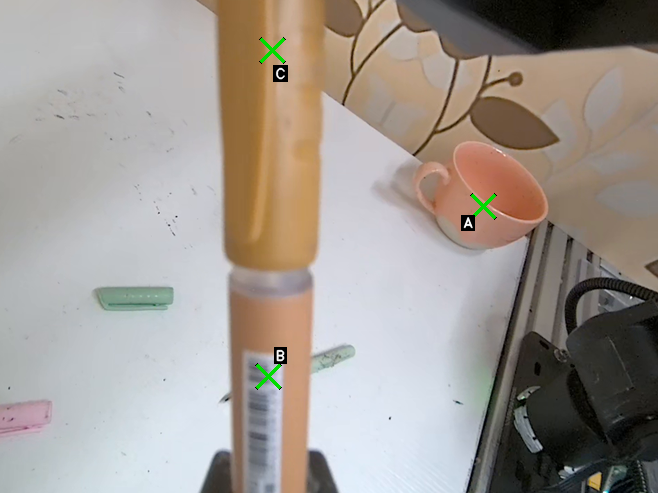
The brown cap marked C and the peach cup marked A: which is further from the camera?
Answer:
The peach cup
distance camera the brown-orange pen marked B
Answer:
6.2 centimetres
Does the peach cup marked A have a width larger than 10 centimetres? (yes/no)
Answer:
Yes
